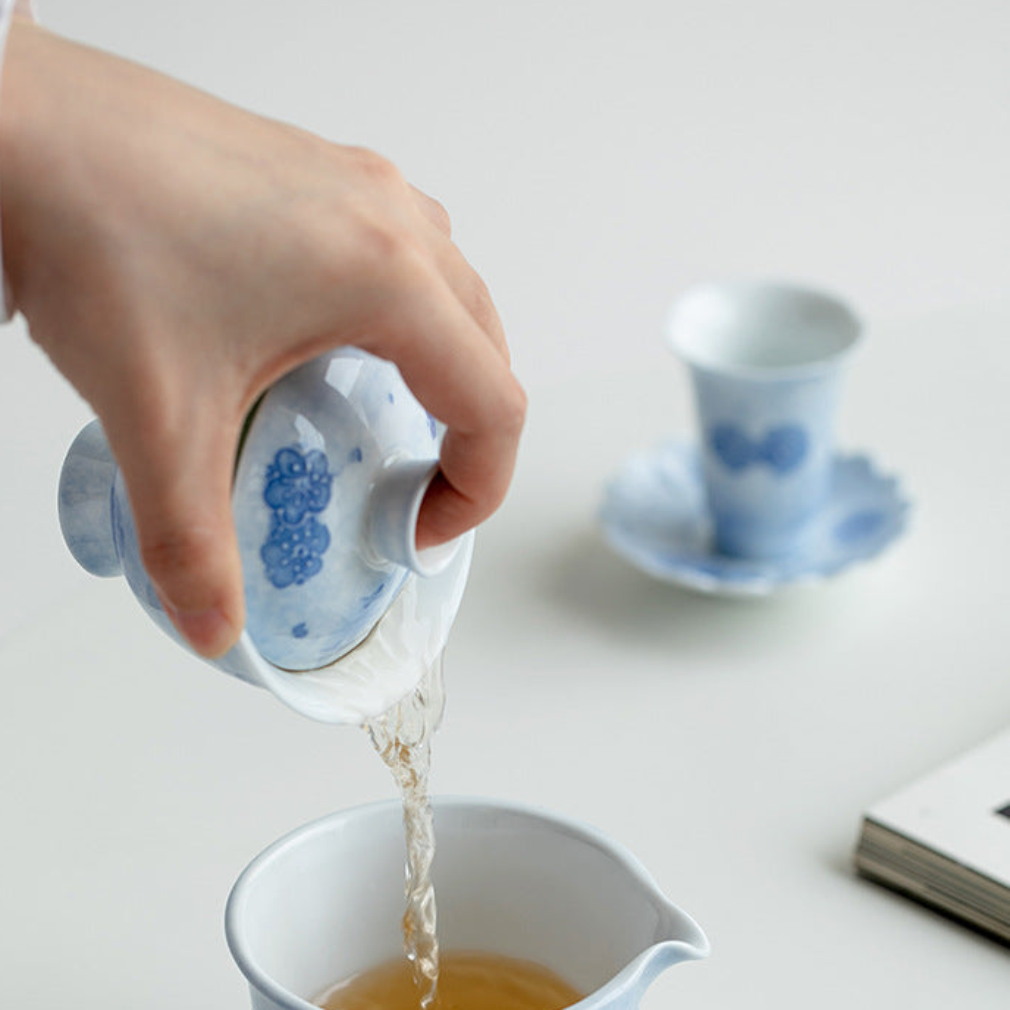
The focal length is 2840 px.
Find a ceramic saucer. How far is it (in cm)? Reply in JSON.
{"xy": [684, 523], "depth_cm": 90.1}
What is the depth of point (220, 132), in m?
0.517
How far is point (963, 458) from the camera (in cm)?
91.8
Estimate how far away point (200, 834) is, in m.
0.738
